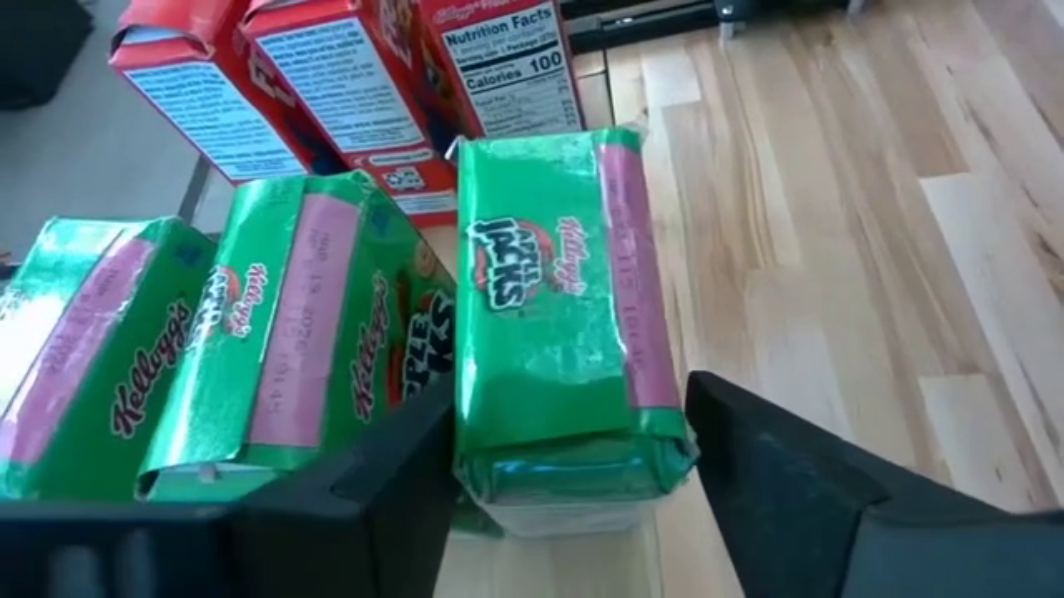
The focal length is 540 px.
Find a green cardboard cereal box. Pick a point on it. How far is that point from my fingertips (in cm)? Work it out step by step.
Where the fingertips would meet: pixel (585, 397), depth: about 11.0 cm
Green cardboard cereal box: pixel (574, 449), depth: about 8.3 cm
Ahead = object depth - fingertip depth = 8.3 - 11.0 = -2.7 cm
Right of the fingertips: about -0.4 cm
Down from the fingertips: about 0.3 cm
Straight-line distance = sqrt(ahead^2 + right^2 + down^2) = sqrt((-2.7)^2 + (-0.4)^2 + 0.3^2) = 2.7 cm
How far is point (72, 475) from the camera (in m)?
0.118
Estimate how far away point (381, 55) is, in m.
0.179
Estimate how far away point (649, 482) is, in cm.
8.5
